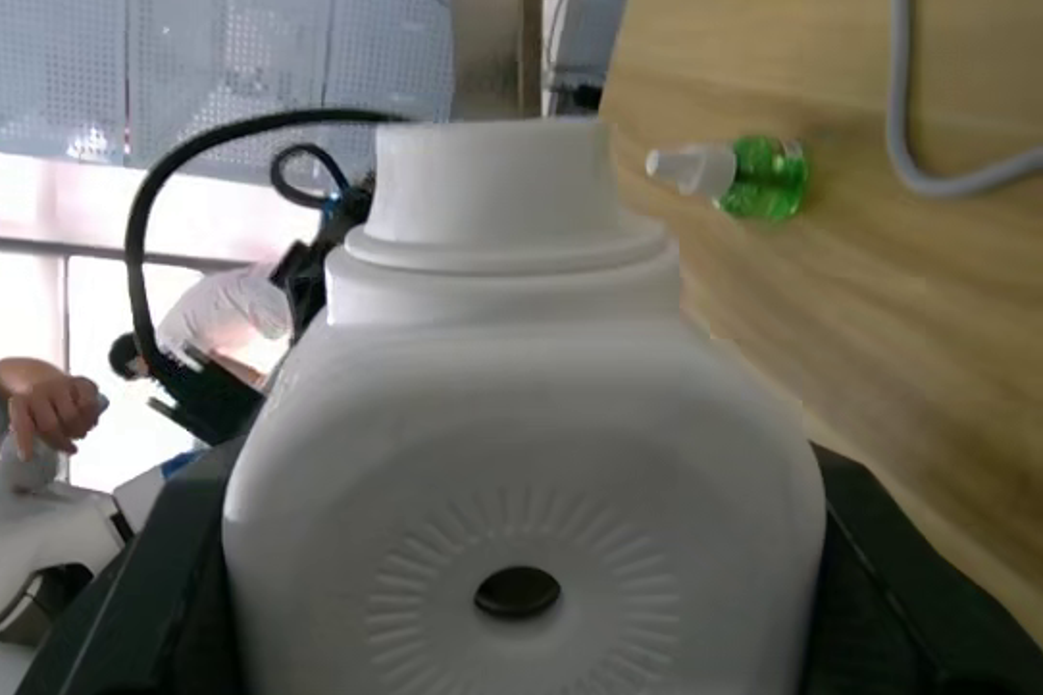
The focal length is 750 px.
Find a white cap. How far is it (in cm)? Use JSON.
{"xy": [699, 168], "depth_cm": 37.5}
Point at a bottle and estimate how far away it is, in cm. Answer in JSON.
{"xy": [755, 178], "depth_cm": 37.1}
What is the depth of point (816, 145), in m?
0.349
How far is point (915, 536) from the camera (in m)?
0.066
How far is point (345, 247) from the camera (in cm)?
7.3
